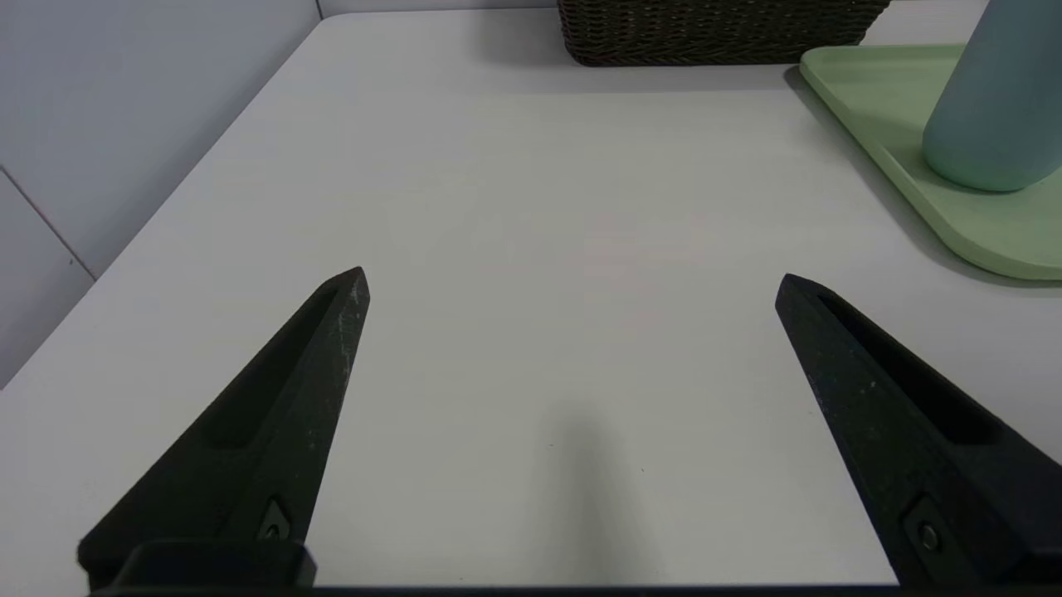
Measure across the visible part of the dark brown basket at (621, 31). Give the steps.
Physical span ≈ 23.7 cm
Edge pixels: (563, 33), (864, 33)
Apparent span = 864 − 563 = 301 px
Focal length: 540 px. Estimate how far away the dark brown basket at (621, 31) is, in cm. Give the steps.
Depth = focal length × physical span ÷ apparent span = 540 × 23.7 ÷ 301 = 42.5 cm
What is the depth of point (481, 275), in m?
0.26
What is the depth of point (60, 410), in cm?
21.5
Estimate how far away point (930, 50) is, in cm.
42.2
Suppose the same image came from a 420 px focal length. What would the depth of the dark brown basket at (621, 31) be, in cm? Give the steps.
Depth = focal length × physical span ÷ apparent span = 420 × 23.7 ÷ 301 = 33.1 cm
